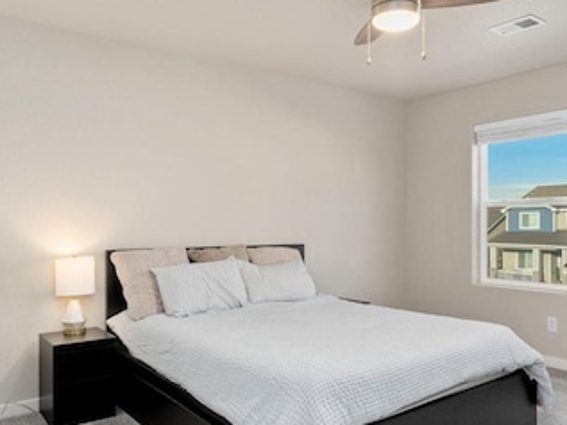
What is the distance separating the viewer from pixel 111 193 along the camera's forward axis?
150 inches

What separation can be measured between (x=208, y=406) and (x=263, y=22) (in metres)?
2.38

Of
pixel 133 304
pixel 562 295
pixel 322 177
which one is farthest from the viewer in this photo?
pixel 322 177

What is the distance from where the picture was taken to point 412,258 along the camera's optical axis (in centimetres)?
551

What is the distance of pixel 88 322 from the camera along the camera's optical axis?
3.71 meters

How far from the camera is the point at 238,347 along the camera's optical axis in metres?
2.57

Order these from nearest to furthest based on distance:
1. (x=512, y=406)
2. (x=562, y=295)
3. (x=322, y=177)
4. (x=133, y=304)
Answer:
(x=512, y=406) → (x=133, y=304) → (x=562, y=295) → (x=322, y=177)

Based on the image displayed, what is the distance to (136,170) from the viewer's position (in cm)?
392

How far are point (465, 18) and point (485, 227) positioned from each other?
2207 mm

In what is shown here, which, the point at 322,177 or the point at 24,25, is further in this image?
the point at 322,177

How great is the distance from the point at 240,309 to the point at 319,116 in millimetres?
2149

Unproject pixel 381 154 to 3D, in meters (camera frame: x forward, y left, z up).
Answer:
(5.42, -1.02, 0.58)

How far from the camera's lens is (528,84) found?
4.48 m

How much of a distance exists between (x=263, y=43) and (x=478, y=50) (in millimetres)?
1594

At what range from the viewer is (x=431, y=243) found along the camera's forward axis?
530 centimetres

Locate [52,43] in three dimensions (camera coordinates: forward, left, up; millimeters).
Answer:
(3627, 1508, 1099)

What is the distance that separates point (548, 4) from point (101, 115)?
9.69 feet

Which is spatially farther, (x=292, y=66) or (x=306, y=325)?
(x=292, y=66)

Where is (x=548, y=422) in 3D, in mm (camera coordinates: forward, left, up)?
(3069, -1615, -1281)

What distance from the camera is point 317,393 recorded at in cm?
200

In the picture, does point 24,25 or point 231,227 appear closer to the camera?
point 24,25

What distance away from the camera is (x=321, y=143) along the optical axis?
16.3 feet

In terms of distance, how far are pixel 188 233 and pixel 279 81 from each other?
1.58 m
